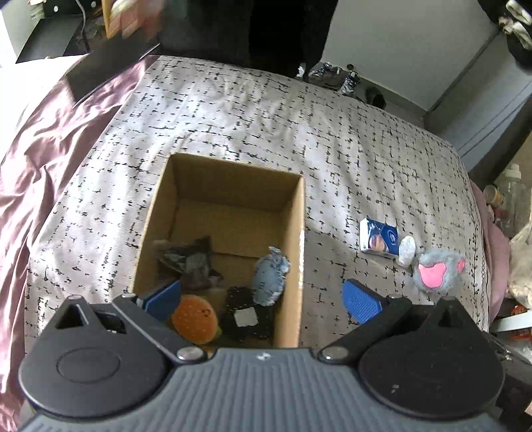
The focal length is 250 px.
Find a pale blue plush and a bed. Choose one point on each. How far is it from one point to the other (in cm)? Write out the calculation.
Pale blue plush: pixel (271, 279), depth ≈ 27.2 cm
Bed: pixel (232, 116), depth ≈ 41.3 cm
Offset across the image ≈ 26.0 cm
Depth offset = 41.3 - 27.2 = 14.1 cm
Distance = sqrt(offset across the image^2 + depth offset^2) = sqrt(26.0^2 + 14.1^2) = 29.6 cm
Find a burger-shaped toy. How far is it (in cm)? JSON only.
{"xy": [196, 319], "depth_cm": 24.6}
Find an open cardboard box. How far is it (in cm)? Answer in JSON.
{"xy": [301, 233], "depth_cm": 24.2}
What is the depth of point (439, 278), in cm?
30.5
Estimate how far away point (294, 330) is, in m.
0.207
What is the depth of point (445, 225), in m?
0.415
